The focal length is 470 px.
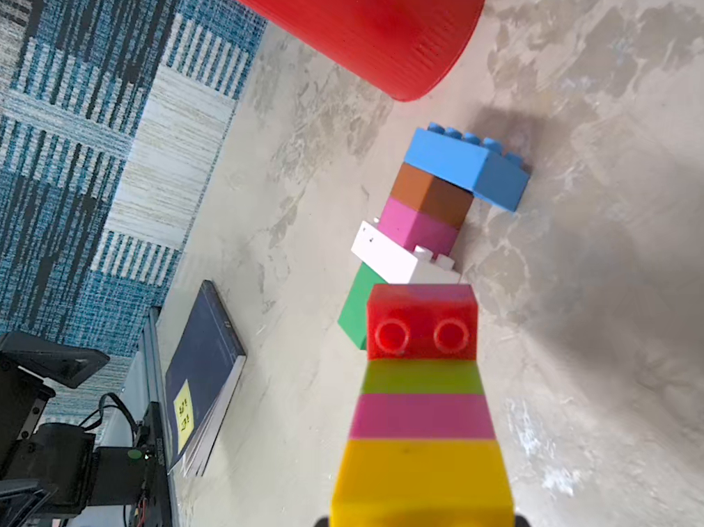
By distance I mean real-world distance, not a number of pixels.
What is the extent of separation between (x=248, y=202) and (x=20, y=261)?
1.418 feet

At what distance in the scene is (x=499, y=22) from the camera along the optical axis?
0.276 meters

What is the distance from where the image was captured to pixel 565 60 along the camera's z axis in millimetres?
226

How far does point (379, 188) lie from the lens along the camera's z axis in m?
0.347

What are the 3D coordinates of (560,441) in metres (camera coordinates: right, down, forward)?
(0.086, 0.068, 0.180)

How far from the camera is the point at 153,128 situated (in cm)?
77.5

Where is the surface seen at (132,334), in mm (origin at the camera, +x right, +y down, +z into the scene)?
(-380, 121, 903)

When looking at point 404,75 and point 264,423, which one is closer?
point 404,75

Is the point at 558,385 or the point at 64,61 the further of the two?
the point at 64,61

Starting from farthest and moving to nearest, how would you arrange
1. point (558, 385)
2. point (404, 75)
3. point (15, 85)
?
point (15, 85) → point (404, 75) → point (558, 385)

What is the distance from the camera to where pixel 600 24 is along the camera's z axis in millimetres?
214

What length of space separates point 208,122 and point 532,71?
64.5 centimetres

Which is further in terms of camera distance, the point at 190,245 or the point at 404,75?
the point at 190,245

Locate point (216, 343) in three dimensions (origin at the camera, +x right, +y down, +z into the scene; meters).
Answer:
(-0.140, 0.081, 0.527)

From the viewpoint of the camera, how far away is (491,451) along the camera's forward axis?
84 millimetres

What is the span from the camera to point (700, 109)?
164 mm

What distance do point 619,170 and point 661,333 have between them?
0.068 meters

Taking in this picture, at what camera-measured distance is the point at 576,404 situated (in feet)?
0.582

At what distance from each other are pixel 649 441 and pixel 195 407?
18.00 inches

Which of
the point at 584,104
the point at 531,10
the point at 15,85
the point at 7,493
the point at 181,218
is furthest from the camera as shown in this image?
the point at 181,218

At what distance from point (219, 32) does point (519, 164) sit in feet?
2.129

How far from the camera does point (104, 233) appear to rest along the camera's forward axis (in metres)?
0.815

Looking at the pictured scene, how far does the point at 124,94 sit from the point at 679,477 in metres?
0.796
